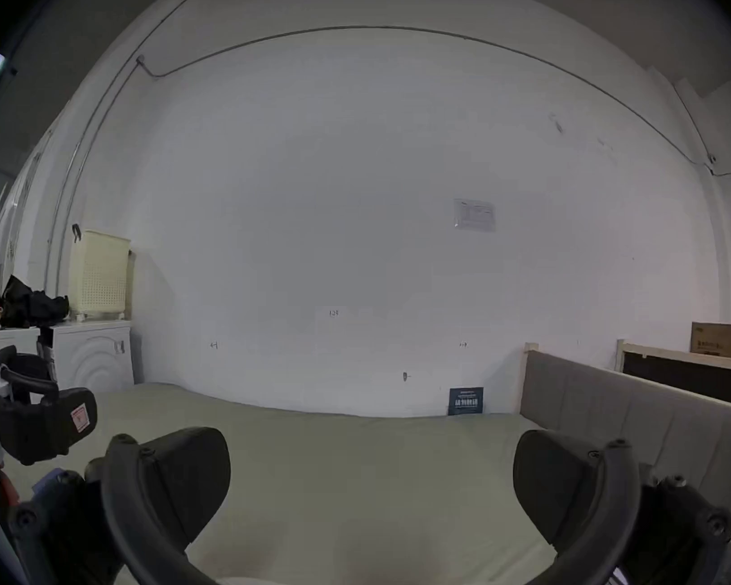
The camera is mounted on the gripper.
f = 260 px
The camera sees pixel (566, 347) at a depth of 1078 mm.
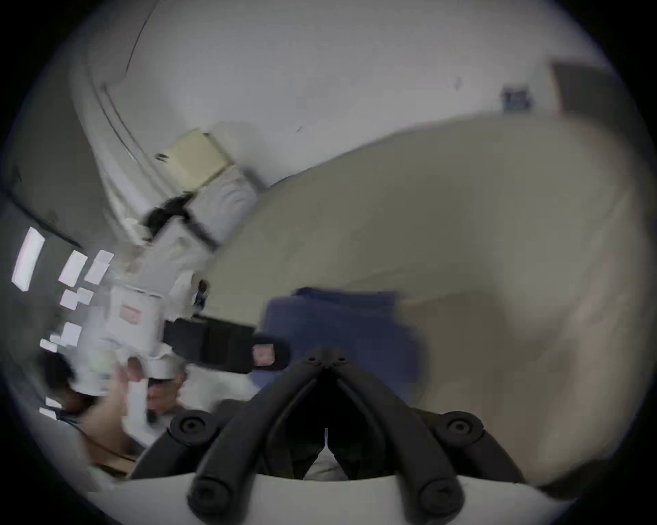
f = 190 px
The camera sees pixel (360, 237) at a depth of 362 mm.
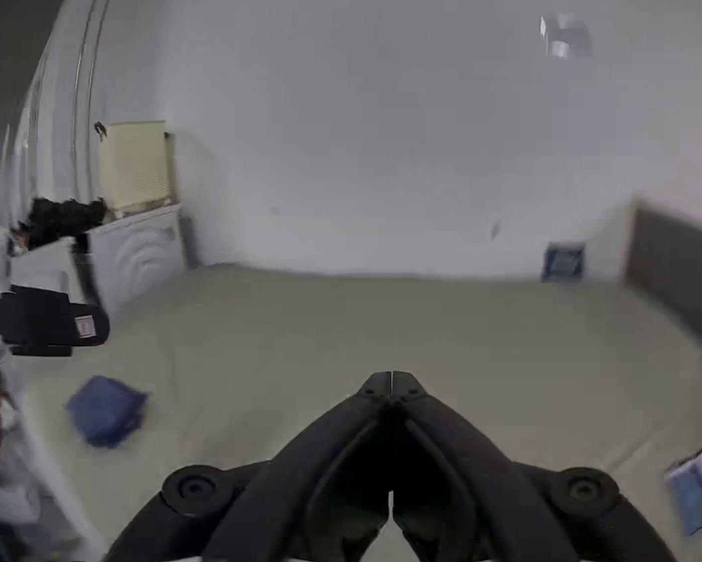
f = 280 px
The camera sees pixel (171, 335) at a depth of 774 mm.
